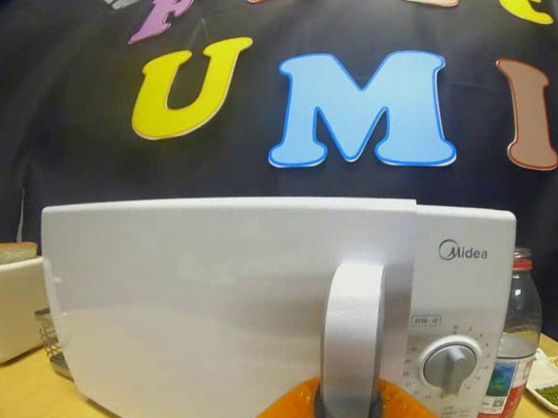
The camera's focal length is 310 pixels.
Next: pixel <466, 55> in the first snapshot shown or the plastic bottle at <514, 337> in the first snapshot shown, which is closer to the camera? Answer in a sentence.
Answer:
The closer one is the plastic bottle at <514, 337> in the first snapshot shown.
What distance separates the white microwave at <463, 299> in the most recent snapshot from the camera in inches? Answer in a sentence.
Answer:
Its depth is about 6.0 in.
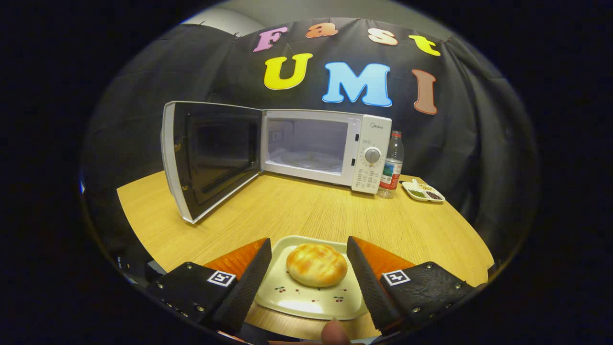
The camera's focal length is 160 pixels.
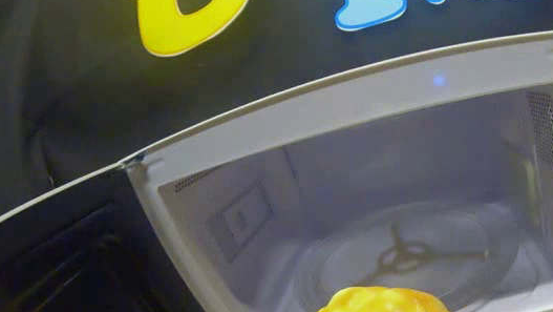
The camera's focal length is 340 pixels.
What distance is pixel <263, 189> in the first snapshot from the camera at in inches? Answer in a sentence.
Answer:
I'd estimate 23.2 in.
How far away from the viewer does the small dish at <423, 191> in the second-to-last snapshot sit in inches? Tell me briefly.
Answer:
Looks like 18.1 in.
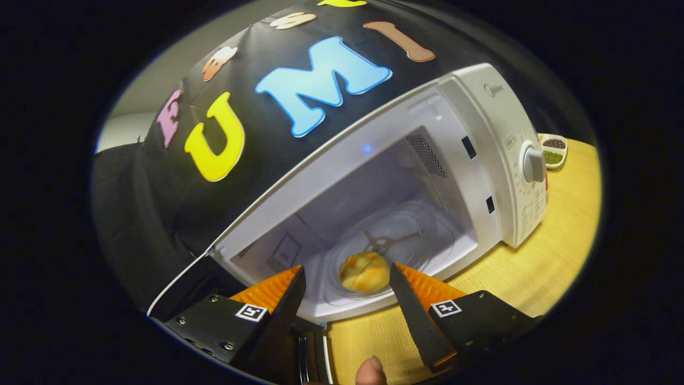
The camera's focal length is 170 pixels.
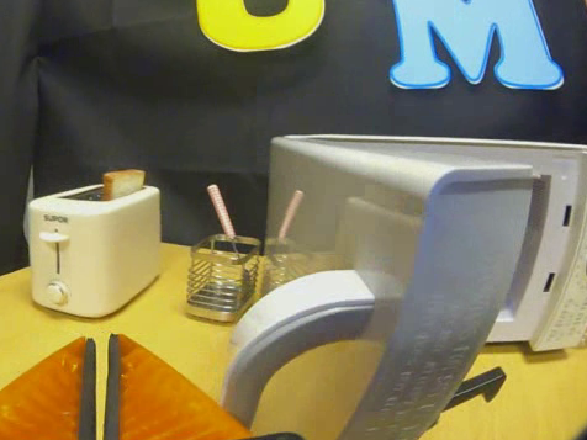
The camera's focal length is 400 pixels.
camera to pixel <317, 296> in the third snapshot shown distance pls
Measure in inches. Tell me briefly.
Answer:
10.6 in.
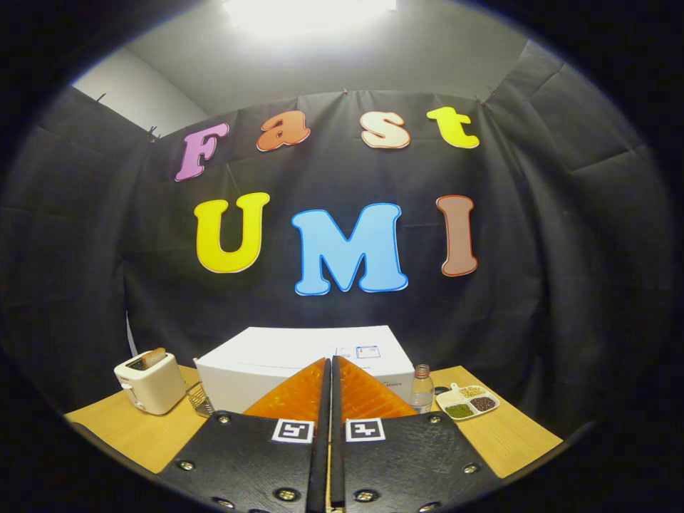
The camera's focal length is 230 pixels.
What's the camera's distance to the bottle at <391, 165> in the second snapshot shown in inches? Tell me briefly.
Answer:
Roughly 15.9 in from the viewpoint.
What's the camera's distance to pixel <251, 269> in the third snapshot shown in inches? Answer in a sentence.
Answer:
Its depth is about 10.8 in.
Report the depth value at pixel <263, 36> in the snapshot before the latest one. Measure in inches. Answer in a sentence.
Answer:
It's roughly 28.5 in from the lens.
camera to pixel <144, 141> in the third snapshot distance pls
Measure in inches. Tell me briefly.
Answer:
Roughly 26.8 in.
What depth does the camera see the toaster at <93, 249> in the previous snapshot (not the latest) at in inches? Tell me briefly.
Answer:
Around 16.6 in.
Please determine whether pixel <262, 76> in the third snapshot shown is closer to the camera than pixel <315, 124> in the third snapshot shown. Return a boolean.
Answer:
False
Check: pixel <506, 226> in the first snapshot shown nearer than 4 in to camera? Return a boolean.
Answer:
False
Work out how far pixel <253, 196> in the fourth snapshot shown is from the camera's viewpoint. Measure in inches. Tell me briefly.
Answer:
About 20.2 in.
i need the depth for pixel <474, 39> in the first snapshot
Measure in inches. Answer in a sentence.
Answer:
Pixel <474, 39> in the first snapshot sits about 20.3 in away.
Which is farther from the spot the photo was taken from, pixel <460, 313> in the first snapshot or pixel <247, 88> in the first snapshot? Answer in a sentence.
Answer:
Pixel <247, 88> in the first snapshot lies farther out.
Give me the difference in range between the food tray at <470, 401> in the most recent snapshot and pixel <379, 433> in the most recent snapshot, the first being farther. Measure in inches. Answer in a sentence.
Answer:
The gap is 14.6 in.
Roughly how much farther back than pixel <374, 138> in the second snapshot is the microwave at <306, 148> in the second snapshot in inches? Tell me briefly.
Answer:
Around 7.5 in, I think.
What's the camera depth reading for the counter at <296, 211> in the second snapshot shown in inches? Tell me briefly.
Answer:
Looks like 13.5 in.
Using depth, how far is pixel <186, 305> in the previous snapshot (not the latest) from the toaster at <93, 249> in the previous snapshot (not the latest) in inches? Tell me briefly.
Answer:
Best guess: 5.9 in.
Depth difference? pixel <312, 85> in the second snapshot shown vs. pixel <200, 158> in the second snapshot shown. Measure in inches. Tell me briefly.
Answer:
Close to 17.7 in.
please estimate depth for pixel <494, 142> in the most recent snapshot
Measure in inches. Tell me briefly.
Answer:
Roughly 28.1 in.
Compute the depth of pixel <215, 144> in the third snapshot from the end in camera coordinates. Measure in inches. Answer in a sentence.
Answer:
I'd say 17.9 in.
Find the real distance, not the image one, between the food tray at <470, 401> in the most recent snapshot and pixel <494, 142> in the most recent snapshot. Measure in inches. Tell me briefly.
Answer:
roughly 42.4 in
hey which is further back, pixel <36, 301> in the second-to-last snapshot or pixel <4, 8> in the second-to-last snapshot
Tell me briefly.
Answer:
Looks like pixel <4, 8> in the second-to-last snapshot.
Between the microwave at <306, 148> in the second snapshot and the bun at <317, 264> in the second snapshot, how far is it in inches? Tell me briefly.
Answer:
Just about 18.7 in.
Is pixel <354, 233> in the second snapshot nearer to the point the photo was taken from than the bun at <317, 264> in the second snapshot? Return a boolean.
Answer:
False
